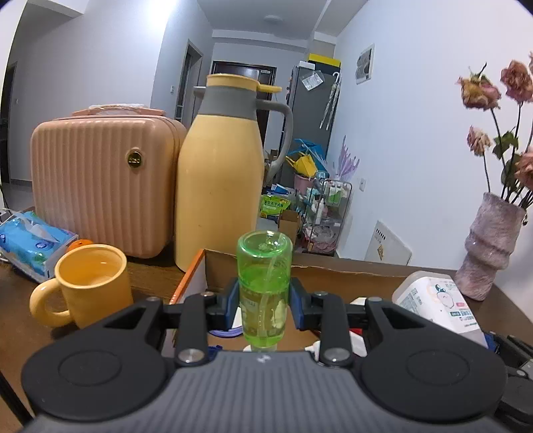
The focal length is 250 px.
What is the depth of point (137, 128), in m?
0.304
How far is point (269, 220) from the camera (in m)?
2.723
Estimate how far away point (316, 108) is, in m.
2.670
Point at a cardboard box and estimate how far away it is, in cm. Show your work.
Pixel: (289, 221)
Edges: (278, 223), (298, 229)
Size in pixels = √((298 − 278)² + (229 − 223)²) = 21 px
True size ≈ 18.5 cm
Depth = focal length × true size / size in pixels = 250 × 18.5 / 21 = 220.2 cm
